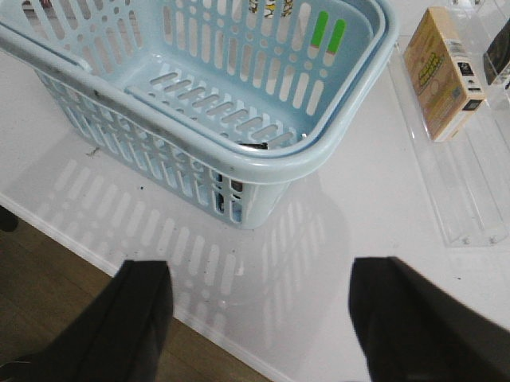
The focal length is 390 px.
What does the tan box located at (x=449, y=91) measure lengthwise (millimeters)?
158 millimeters
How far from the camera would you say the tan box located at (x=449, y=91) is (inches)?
18.3 inches
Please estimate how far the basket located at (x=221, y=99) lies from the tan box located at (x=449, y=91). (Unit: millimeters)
273 millimeters
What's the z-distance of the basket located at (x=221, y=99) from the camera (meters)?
0.505 meters
